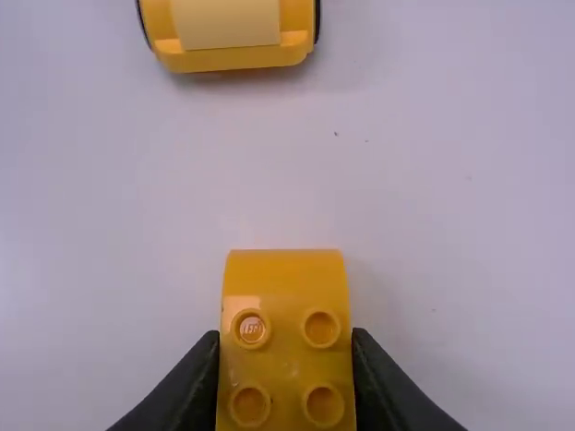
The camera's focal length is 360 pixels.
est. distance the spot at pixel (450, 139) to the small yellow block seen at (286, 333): 0.091 m
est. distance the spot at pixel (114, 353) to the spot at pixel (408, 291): 0.089 m
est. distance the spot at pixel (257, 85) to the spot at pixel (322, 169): 0.042 m
